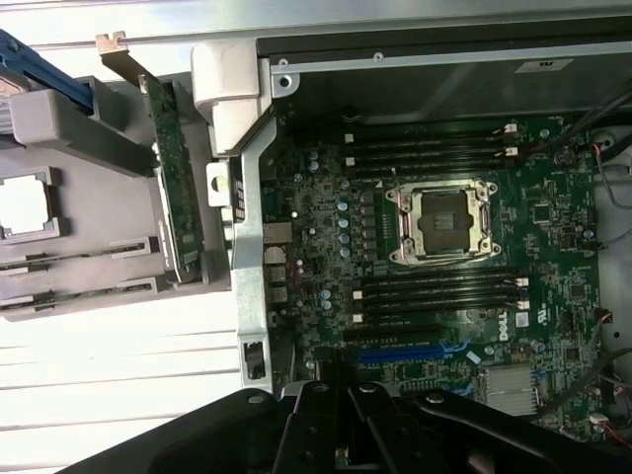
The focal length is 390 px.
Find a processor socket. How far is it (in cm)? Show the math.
Pixel: (444, 214)
Edges: (399, 225), (490, 219)
Apparent span = sqrt((490 - 399)^2 + (225 - 219)^2) = 91 px
Actual span: about 8.4 cm
Depth = focal length * actual span / apparent span = 390 * 8.4 / 91 = 36.0 cm
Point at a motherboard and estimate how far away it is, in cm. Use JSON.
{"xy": [431, 249], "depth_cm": 35.3}
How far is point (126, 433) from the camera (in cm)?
37.3
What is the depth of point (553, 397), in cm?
36.0
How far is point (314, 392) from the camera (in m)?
0.106
